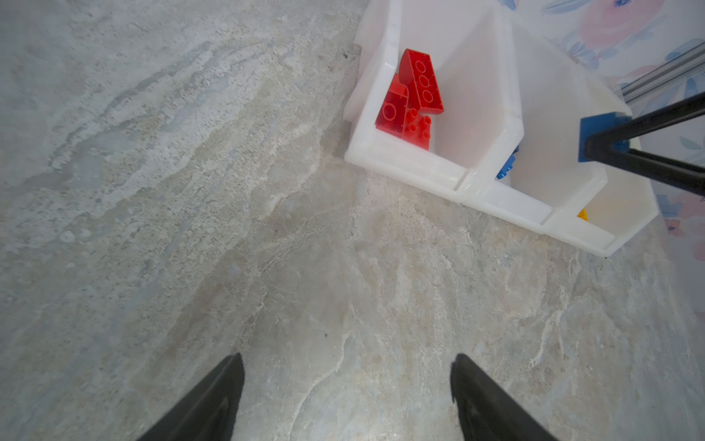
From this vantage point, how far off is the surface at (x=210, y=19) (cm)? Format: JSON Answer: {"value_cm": 20.3}
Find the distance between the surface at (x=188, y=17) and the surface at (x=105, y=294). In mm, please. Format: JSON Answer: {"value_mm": 198}
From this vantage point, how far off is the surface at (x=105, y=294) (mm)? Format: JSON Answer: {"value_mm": 139}
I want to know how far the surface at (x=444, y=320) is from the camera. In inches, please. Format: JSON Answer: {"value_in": 8.9}
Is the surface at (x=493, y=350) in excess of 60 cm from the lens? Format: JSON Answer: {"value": false}
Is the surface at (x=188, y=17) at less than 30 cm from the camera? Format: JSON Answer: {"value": true}
